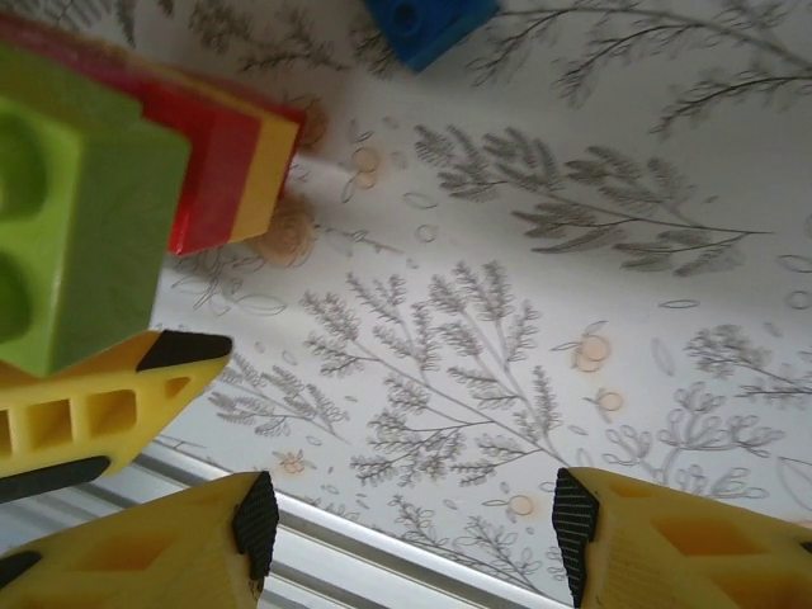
(1) Dragging the mouse pointer from the green brick located at (91, 174) to the blue brick located at (421, 28) in this image, which way would it move, right or left?
Solution: Right.
(2) After a horizontal flip of the picture, which one should I tell a viewer is the leftmost, the green brick located at (91, 174) or the blue brick located at (421, 28)?
Solution: The blue brick.
(3) Suppose we store range-from-camera for the blue brick located at (421, 28) and the green brick located at (91, 174). Which gets the minimum of the two ranges, the green brick located at (91, 174) or the blue brick located at (421, 28)?
Solution: The green brick.
